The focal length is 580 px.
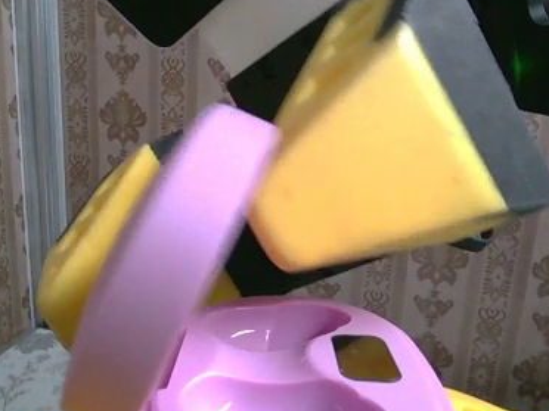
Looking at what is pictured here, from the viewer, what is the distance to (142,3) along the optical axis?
166mm

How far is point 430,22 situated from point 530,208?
36 millimetres

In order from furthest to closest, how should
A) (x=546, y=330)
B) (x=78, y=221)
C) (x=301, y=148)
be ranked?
1. (x=546, y=330)
2. (x=78, y=221)
3. (x=301, y=148)

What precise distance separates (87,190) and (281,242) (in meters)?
0.77

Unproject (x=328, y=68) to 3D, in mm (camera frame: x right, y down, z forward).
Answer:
(10, -24, 102)

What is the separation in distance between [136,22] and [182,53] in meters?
0.57

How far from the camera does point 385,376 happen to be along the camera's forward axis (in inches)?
3.12

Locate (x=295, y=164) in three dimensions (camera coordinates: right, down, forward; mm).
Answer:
(3, -6, 85)

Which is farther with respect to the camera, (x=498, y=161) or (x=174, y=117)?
(x=174, y=117)

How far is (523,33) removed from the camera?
8.79 inches

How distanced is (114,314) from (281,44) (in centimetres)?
11.4

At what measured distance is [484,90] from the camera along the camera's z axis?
0.337ft

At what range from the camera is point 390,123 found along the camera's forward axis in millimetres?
87

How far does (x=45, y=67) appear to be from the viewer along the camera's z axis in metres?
0.76

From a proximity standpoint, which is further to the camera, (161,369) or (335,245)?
(335,245)

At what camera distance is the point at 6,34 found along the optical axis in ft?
2.38

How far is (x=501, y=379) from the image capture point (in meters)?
0.71

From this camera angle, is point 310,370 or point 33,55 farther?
point 33,55

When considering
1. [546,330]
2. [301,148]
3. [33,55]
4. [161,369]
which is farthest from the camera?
[33,55]

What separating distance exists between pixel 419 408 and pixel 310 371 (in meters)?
0.01

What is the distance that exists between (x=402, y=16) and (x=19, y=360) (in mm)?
742

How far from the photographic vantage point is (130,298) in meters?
0.06

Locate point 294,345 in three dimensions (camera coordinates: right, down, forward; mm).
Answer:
(3, 23, 93)
